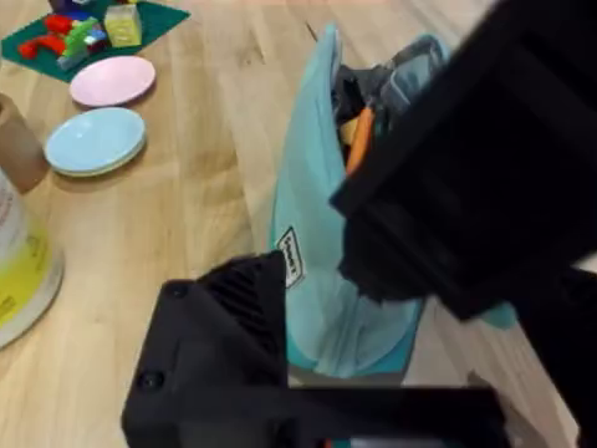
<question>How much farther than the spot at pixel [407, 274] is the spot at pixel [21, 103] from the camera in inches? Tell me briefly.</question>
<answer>12.3 inches behind.</answer>
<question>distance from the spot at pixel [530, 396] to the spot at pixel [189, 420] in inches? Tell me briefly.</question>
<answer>About 8.1 inches.</answer>
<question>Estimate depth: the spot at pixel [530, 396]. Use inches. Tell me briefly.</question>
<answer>About 9.1 inches from the camera.</answer>
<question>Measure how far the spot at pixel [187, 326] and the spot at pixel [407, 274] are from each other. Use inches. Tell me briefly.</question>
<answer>Roughly 2.2 inches in a straight line.</answer>
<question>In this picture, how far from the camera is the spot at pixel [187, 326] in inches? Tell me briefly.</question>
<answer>Maybe 4.4 inches.</answer>
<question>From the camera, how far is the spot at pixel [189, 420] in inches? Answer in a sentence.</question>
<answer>It's 3.4 inches away.</answer>
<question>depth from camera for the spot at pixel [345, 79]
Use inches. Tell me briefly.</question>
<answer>Around 13.3 inches.</answer>
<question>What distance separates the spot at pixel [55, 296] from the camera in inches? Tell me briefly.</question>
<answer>Maybe 11.2 inches.</answer>
